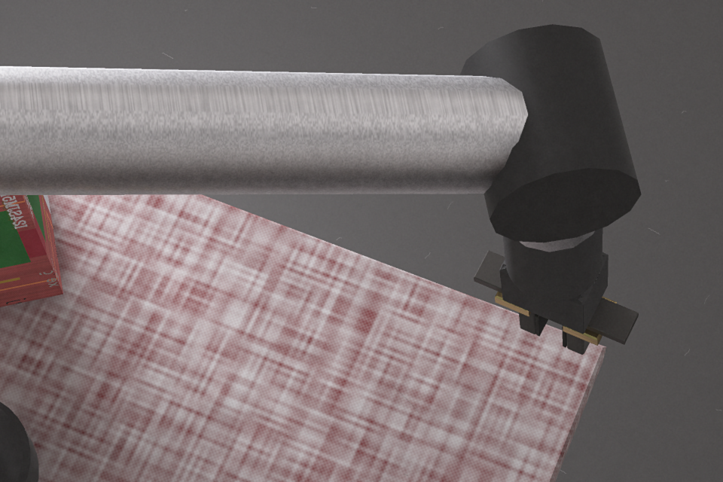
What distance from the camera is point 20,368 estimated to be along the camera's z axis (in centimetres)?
111.7

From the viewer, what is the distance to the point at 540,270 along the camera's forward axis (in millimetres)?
892

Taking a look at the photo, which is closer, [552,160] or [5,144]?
[5,144]

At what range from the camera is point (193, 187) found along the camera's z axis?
2.455 ft

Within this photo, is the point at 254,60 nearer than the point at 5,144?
No

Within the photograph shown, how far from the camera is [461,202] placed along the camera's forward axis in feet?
6.444

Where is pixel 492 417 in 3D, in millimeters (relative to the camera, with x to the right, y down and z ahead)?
(82, 110, 1096)

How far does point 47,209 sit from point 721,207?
3.310ft

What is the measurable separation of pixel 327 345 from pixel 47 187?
41.5 centimetres

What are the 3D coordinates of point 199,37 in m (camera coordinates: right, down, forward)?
(-0.190, -0.239, 2.068)

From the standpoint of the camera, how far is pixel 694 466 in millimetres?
1821

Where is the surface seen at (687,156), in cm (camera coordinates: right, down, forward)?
(36.7, -9.5, 198.3)

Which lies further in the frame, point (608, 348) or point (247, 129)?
point (608, 348)

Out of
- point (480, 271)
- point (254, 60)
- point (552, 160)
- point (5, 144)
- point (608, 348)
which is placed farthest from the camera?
point (254, 60)

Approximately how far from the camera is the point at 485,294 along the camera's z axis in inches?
75.33

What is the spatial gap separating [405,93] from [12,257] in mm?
395

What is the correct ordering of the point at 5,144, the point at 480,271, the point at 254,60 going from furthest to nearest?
1. the point at 254,60
2. the point at 480,271
3. the point at 5,144

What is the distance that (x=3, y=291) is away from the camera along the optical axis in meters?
1.117

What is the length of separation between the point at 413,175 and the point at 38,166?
0.165 meters

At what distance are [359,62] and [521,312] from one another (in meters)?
1.088

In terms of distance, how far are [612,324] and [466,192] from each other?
205 millimetres

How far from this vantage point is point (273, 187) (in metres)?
0.760

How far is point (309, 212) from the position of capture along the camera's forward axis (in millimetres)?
1962
